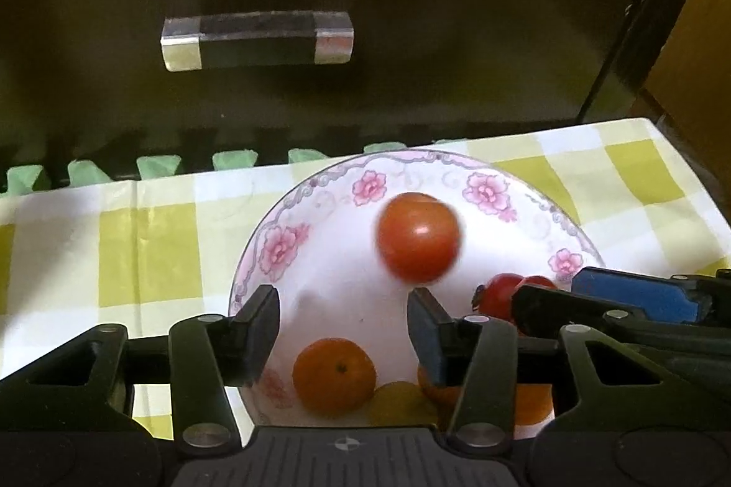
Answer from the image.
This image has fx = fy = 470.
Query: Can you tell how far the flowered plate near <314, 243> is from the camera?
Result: approximately 0.222 meters
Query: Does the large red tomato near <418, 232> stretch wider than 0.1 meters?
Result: no
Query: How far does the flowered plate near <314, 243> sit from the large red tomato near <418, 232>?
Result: approximately 0.050 meters
